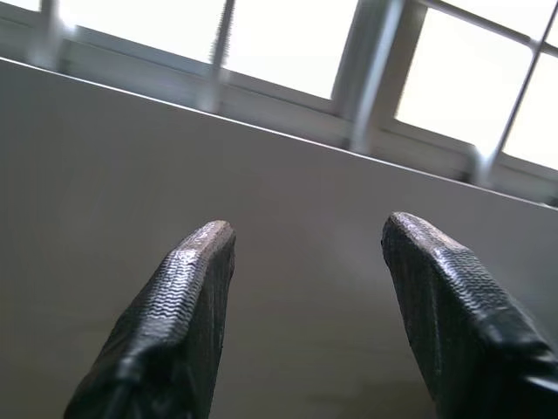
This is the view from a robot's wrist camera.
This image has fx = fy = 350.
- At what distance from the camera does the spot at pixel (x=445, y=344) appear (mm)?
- about 66 millimeters
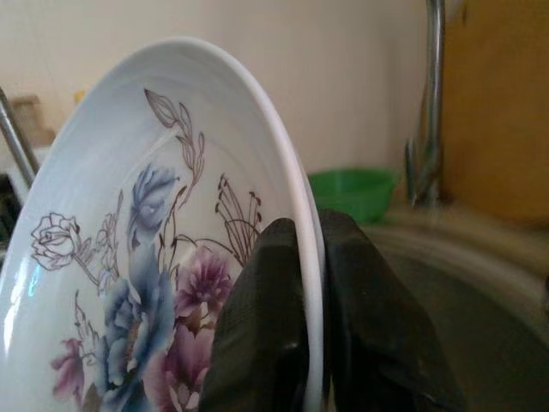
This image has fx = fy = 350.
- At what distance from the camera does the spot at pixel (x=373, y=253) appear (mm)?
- about 68 millimeters
